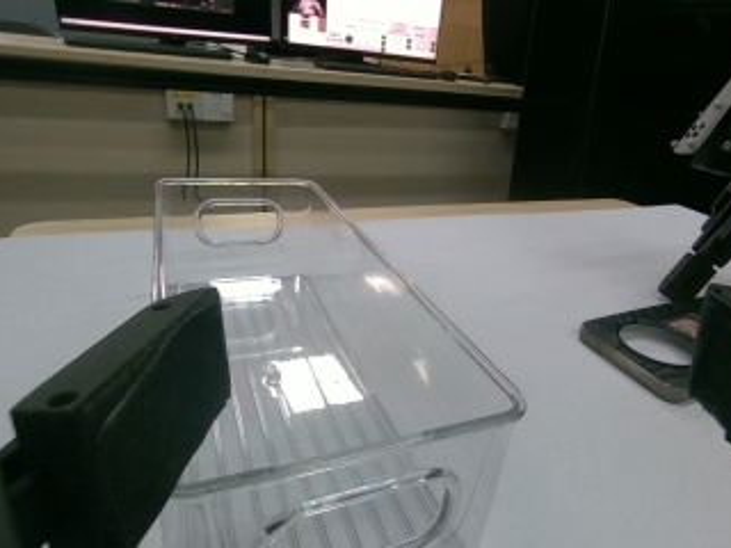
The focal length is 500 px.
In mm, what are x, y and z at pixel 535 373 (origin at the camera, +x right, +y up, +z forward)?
(98, -57, 279)

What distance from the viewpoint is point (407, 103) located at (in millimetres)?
1263

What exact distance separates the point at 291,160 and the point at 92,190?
0.553m

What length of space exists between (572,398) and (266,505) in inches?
7.64

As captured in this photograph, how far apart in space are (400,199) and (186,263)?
1.505m

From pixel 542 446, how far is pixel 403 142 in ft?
5.193

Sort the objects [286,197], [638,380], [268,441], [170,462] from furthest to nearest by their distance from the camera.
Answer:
1. [286,197]
2. [638,380]
3. [268,441]
4. [170,462]

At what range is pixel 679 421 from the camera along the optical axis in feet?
0.809

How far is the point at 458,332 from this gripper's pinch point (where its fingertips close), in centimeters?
6.3

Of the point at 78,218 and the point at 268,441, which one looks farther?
the point at 78,218

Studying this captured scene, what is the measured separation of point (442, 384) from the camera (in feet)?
0.611

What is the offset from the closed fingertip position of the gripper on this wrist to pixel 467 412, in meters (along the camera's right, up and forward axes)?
(0.015, -0.042, 0.059)

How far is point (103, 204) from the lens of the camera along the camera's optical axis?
1397 mm

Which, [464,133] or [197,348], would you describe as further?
[464,133]

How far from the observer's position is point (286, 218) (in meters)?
0.345

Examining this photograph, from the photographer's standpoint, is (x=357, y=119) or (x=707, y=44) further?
(x=357, y=119)

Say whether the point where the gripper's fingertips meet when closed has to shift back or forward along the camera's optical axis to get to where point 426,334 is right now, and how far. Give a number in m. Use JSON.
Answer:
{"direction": "forward", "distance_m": 0.083}

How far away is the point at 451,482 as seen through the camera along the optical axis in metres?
0.141

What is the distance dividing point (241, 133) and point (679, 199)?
1308 mm

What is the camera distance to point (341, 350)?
0.944 ft

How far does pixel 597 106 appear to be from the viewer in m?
1.451

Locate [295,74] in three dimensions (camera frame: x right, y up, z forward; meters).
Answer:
(-0.176, 0.513, 1.282)

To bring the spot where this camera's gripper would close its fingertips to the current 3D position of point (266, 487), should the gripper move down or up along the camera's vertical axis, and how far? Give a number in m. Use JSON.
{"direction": "down", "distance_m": 0.042}

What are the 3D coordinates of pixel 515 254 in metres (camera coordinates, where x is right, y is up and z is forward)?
(0.139, 0.018, 0.451)

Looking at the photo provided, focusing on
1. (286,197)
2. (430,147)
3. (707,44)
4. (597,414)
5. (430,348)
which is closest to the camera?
(430,348)

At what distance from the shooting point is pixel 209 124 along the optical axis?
1.427 m

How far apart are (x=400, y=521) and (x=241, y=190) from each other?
23.3 centimetres
